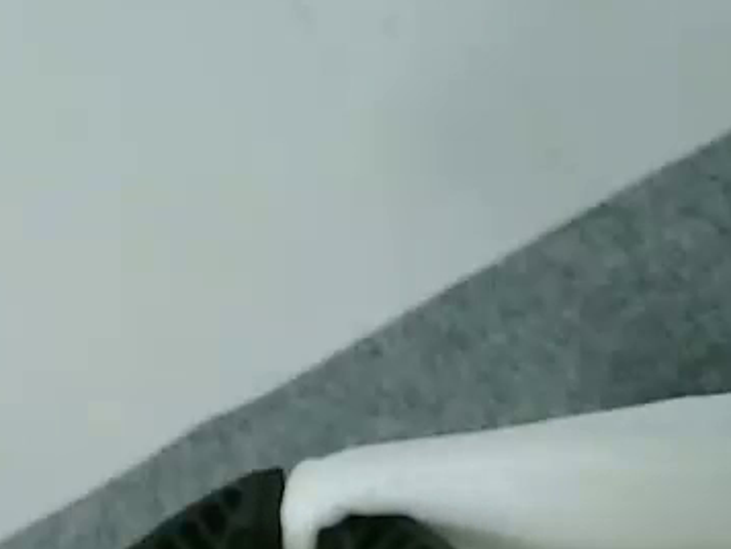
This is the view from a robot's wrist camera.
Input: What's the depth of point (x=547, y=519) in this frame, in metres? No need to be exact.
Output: 0.13 m
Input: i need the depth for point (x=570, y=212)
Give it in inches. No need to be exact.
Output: 15 in
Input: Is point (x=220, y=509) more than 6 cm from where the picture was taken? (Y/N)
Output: Y
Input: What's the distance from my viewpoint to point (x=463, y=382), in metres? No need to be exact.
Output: 0.37 m
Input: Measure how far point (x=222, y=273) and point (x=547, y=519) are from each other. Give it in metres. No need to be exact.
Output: 0.26 m
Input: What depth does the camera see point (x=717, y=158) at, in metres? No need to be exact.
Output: 0.38 m
